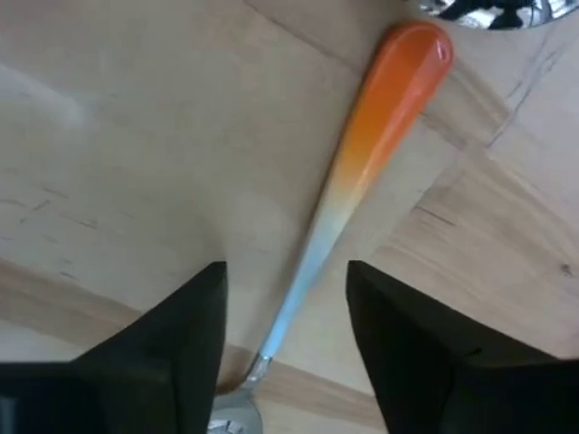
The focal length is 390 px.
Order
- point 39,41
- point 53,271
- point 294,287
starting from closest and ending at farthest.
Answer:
1. point 39,41
2. point 53,271
3. point 294,287

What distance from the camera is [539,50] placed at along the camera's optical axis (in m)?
0.10

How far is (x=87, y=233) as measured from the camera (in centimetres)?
9.6

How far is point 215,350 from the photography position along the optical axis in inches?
3.30

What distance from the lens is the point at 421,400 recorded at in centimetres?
7.3

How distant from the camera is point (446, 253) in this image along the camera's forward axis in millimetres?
127

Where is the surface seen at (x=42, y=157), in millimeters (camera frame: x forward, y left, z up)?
(85, 57, 14)

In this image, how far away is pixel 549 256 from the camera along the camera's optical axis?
0.14 metres

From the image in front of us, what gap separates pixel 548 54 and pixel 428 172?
41 mm

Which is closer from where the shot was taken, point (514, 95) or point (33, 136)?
point (33, 136)

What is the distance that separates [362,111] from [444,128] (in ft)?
0.08

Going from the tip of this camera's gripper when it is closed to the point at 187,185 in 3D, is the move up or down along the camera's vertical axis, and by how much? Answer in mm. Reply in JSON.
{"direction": "up", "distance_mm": 26}

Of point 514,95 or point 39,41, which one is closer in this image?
point 39,41

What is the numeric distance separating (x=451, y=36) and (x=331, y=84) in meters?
0.03

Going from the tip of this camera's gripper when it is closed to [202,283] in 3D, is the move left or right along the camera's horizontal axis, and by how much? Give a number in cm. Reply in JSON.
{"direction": "left", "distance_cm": 2.1}

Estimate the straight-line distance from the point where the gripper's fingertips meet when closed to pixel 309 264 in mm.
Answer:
8

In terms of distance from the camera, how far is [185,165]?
94 mm

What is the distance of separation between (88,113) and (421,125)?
8.2cm

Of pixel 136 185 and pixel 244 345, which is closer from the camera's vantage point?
pixel 136 185

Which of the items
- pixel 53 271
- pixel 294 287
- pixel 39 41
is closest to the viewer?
pixel 39 41

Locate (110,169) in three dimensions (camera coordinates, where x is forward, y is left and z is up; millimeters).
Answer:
(90, 43, 11)

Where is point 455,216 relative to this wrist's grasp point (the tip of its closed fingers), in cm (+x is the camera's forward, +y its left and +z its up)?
(1.1, -4.7, 1.8)

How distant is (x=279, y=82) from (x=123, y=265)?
0.06 metres

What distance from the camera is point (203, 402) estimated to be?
2.95 inches

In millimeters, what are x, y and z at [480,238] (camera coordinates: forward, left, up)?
(127, -60, -7)

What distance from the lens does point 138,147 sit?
0.293 feet
